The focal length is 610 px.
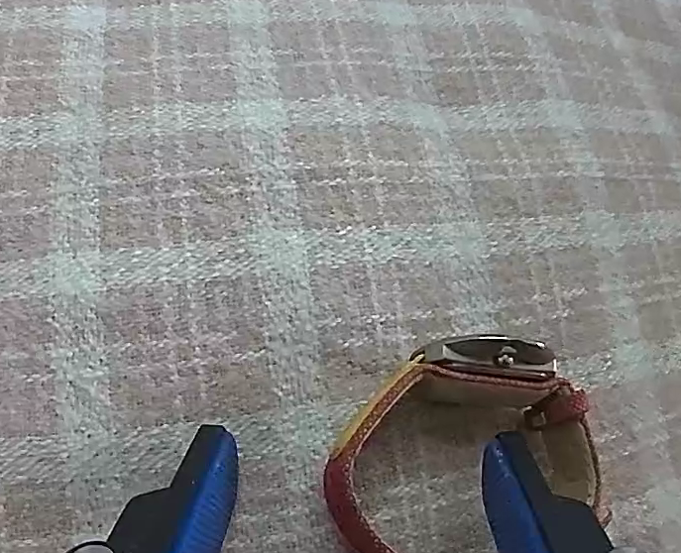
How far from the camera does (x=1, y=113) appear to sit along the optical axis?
0.451 feet

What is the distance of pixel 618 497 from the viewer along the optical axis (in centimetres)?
13.8

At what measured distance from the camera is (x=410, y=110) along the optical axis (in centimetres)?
16.7

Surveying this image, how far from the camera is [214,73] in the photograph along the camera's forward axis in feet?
0.515

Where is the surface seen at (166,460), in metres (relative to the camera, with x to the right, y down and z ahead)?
(-0.036, 0.038, 0.119)

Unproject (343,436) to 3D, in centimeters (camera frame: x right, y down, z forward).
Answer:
(0.1, 3.2, 11.8)

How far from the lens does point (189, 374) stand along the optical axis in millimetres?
127

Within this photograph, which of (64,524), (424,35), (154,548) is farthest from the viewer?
(424,35)

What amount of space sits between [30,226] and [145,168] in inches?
1.23

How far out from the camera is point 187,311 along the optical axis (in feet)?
0.432

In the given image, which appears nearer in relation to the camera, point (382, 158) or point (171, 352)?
point (171, 352)

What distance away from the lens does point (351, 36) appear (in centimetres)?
17.3

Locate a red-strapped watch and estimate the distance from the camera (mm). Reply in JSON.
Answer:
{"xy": [457, 457], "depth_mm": 134}

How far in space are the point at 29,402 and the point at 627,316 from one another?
154 mm

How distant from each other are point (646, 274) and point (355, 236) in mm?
90

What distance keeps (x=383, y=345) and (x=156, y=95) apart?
0.282 ft

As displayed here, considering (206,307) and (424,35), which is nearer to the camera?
(206,307)

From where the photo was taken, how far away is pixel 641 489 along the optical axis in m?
0.140
